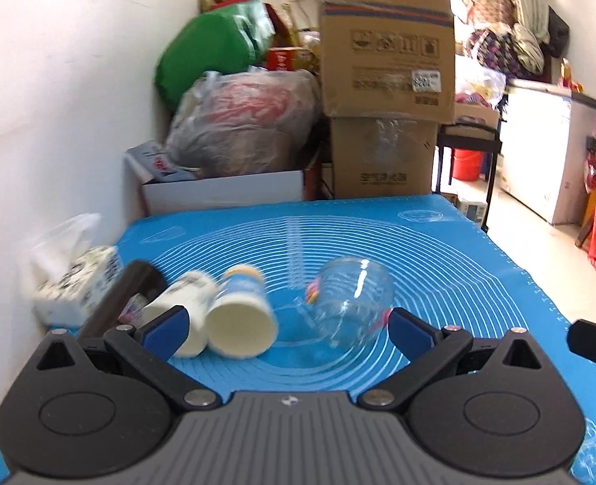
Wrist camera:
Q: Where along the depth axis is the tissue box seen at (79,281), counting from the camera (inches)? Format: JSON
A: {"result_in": 12.1}
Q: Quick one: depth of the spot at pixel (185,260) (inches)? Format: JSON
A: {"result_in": 17.4}
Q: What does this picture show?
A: It shows a black gripper in front of several containers on a blue table covering, with cardboard boxes and bags piled up at the back.
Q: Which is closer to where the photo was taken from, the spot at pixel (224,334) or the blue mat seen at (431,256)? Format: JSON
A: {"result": "spot at pixel (224,334)"}
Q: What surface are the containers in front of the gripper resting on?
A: A blue patterned table covering
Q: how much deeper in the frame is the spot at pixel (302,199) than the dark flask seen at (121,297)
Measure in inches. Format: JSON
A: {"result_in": 13.4}
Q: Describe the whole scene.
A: A black gripper with two jaws reaches over a blue-covered table holding a clear glass or jar, two whitish cup-like containers lying on their sides, a dark cylindrical object and a tissue box. Behind them are stacked cardboard boxes, a filled plastic bag and a green bundle. A white wall is on the left, and more household clutter is visible in the room on the right.
